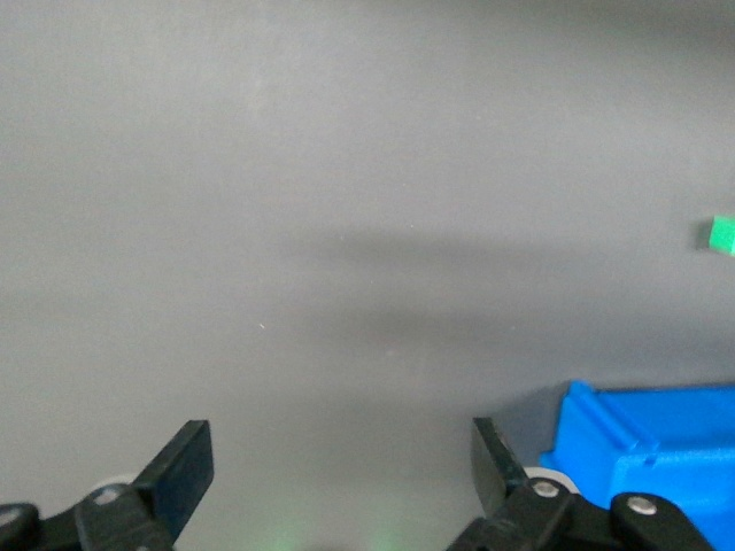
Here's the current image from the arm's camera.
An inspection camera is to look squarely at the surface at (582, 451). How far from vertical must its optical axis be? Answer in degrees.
85°

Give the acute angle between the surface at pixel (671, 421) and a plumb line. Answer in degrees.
5°

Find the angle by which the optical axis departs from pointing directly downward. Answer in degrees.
18°

